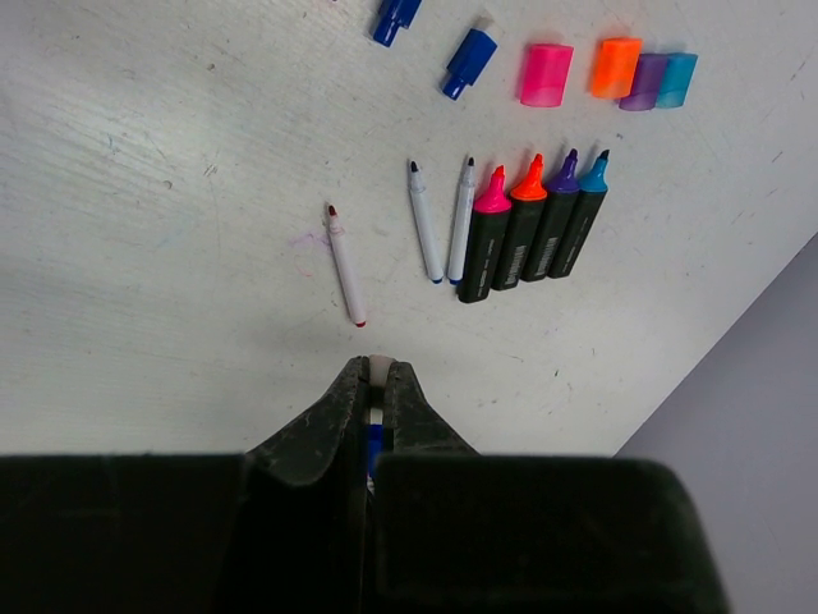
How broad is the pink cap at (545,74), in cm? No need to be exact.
3 cm
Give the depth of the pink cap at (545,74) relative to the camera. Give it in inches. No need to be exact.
11 in
